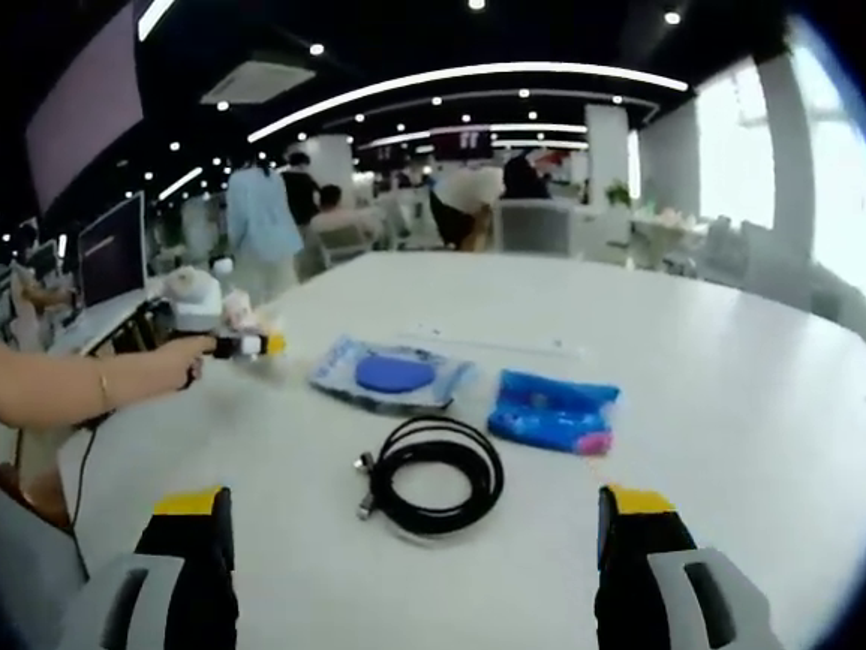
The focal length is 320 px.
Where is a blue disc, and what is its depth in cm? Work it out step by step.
Pixel: (391, 375)
Edges: (355, 371), (433, 380)
Apparent span = √((433 - 355)² + (380 - 371)²) = 79 px
Actual span ≈ 10.1 cm
Distance from the camera = focal length · actual span / apparent span = 320 · 10.1 / 79 = 40.9 cm
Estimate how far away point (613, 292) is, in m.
0.600
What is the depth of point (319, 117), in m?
4.196
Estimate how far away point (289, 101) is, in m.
3.314
